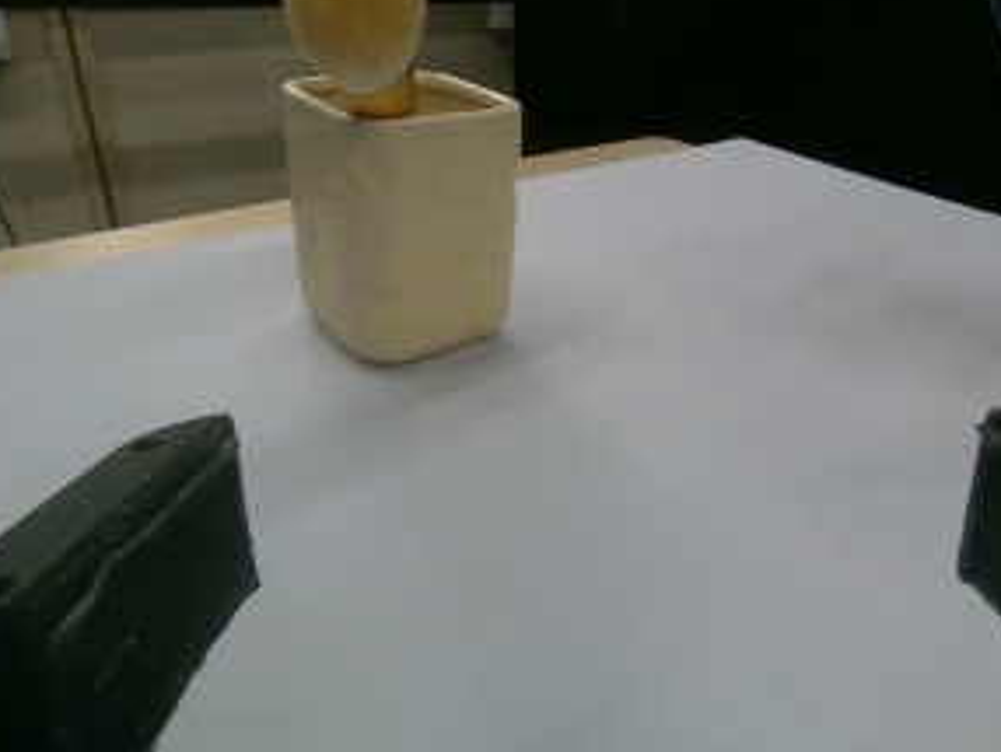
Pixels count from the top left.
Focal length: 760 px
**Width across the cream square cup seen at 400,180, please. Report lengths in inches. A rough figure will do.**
roughly 4in

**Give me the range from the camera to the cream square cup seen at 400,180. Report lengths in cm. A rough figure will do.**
roughly 29cm

